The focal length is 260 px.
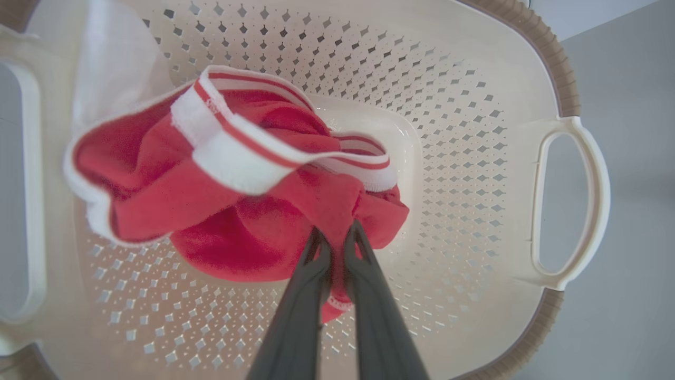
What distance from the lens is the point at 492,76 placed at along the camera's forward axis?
0.526 feet

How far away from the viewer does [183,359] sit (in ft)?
0.528

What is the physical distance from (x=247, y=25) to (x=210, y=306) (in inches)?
8.01

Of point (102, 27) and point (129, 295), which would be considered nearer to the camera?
point (102, 27)

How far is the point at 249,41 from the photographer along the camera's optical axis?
0.157 metres

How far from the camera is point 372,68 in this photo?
19.2cm

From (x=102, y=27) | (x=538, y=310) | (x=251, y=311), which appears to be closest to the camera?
(x=102, y=27)

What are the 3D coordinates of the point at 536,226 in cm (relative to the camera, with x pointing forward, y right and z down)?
(16.5, 12.9, 2.7)

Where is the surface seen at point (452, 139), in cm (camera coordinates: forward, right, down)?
(21.1, 9.4, -3.6)

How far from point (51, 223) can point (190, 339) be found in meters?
0.110

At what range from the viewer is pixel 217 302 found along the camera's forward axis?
0.687 feet

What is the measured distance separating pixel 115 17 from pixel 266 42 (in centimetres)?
7.6

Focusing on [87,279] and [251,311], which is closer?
[87,279]

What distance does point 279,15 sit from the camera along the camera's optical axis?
0.141 meters

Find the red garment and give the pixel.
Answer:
(247,226)

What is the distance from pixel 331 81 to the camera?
20.8 cm

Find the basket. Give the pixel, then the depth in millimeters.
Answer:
[464, 137], 201 millimeters

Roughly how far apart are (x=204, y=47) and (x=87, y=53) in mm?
58

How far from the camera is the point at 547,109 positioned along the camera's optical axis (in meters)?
0.149
